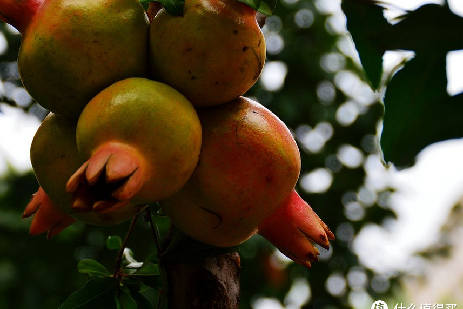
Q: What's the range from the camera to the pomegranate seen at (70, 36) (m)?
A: roughly 0.461 meters
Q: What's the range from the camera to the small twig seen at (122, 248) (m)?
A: roughly 0.590 meters
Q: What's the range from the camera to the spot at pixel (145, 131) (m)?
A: roughly 0.435 meters
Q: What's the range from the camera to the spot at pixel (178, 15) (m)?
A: roughly 0.472 meters
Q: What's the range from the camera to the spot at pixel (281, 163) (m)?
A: roughly 0.479 meters
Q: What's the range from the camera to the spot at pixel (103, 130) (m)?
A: roughly 0.436 meters
